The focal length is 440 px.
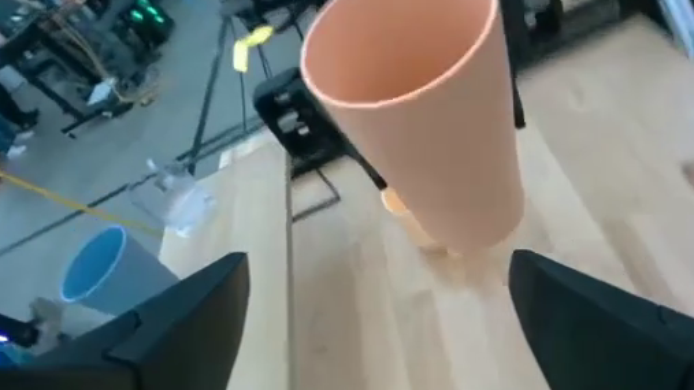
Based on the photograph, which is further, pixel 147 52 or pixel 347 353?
pixel 147 52

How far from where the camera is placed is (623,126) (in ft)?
1.71

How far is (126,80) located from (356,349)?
440.8 centimetres

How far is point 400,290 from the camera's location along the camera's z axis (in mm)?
534

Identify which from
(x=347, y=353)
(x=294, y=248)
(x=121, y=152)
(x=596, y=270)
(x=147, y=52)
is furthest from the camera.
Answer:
(x=147, y=52)

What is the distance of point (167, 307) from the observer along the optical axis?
0.07 meters

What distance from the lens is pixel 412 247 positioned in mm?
563

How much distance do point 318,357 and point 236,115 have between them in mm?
2523

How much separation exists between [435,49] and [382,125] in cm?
6.8

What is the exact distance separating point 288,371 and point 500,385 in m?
0.20

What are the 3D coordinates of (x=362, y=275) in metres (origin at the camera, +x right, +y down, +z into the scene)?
(0.019, 0.105, 0.575)

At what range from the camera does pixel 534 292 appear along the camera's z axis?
96mm

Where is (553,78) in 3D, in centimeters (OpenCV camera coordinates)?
(28.8, -16.2, 62.0)

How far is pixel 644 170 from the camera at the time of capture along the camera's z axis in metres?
0.48

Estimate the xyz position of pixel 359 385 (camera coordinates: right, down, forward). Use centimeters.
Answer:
(1.3, 20.9, 48.4)

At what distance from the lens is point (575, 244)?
0.46 m

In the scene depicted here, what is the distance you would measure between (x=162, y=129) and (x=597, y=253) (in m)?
3.29

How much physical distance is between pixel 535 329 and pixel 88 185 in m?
3.76

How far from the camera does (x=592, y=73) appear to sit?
1.948 feet

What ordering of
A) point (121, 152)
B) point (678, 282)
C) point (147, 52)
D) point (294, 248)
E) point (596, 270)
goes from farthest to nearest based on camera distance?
point (147, 52) → point (121, 152) → point (294, 248) → point (596, 270) → point (678, 282)

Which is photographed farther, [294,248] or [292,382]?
[294,248]

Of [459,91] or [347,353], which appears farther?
[347,353]

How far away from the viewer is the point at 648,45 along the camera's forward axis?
1.891 ft
